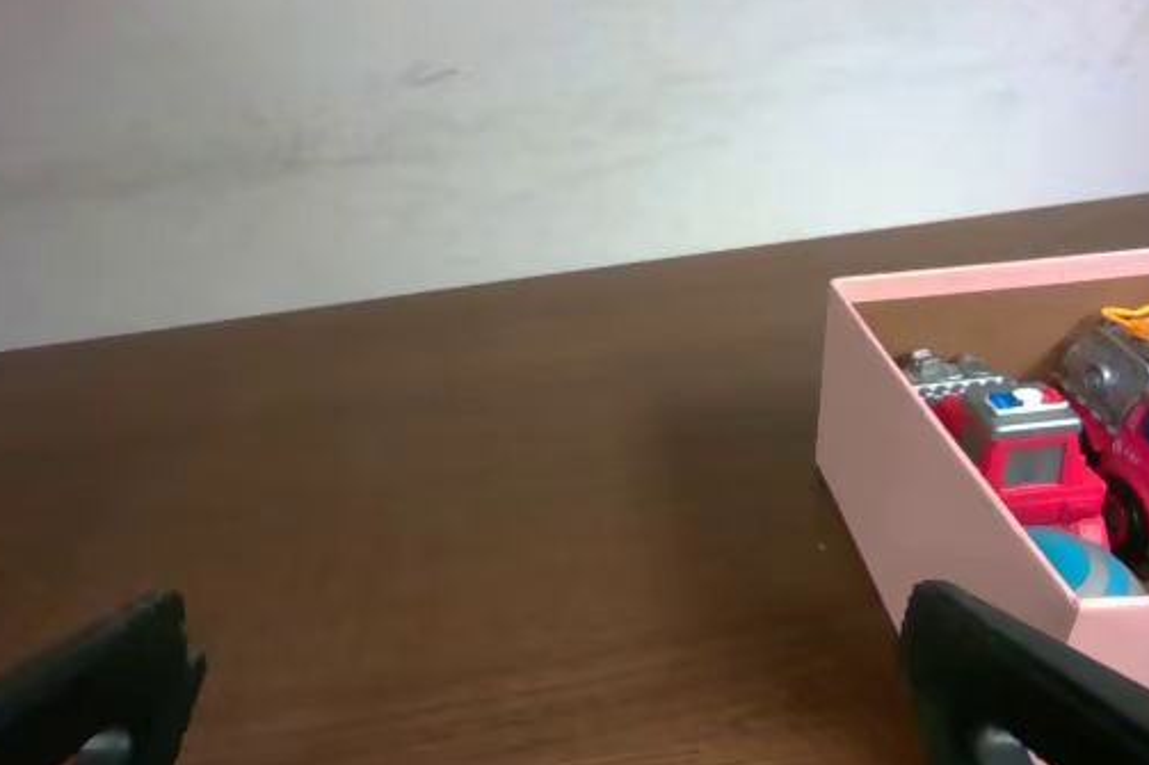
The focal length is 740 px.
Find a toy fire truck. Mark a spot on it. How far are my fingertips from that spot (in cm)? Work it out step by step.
Where the fingertips would meet: pixel (548, 624), depth ~ 9.5 cm
Toy fire truck: pixel (1013, 421), depth ~ 27.2 cm
Forward = object depth - fingertip depth = 27.2 - 9.5 = 17.7 cm
Right of the fingertips ~ 17.0 cm
Down from the fingertips ~ -1.2 cm
Total distance = sqrt(forward**2 + right**2 + down**2) = sqrt(17.7**2 + 17.0**2 + (-1.2)**2) = 24.6 cm
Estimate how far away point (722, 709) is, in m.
0.268
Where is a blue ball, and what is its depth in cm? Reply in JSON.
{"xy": [1097, 576], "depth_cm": 23.9}
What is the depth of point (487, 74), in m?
0.544
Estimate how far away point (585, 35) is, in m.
0.537
